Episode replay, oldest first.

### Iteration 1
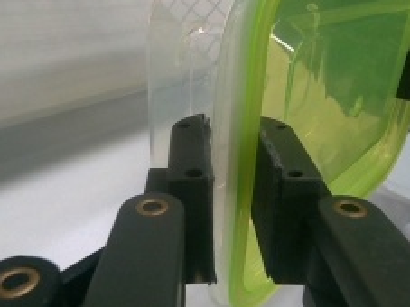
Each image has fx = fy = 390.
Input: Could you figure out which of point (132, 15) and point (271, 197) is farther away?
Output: point (132, 15)
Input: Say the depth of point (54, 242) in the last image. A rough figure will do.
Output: ~10 inches
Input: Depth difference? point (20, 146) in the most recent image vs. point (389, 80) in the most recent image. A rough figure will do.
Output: ~3 inches

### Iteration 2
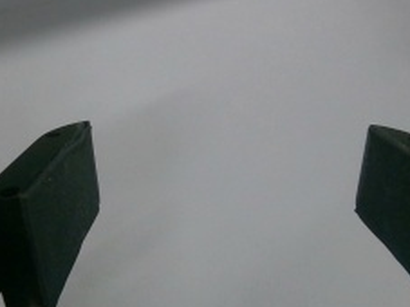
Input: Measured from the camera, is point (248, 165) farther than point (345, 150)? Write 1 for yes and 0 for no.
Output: 0
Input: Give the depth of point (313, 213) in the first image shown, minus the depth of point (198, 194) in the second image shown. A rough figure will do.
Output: -4 inches
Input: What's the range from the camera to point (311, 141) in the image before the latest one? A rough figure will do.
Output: ~7 inches
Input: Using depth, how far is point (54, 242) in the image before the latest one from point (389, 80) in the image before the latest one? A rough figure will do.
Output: ~9 inches
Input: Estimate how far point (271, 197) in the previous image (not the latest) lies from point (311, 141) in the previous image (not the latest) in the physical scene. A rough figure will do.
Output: ~4 inches
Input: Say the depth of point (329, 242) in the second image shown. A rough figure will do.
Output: ~8 inches
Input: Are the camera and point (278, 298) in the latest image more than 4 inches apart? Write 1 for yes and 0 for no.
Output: 1
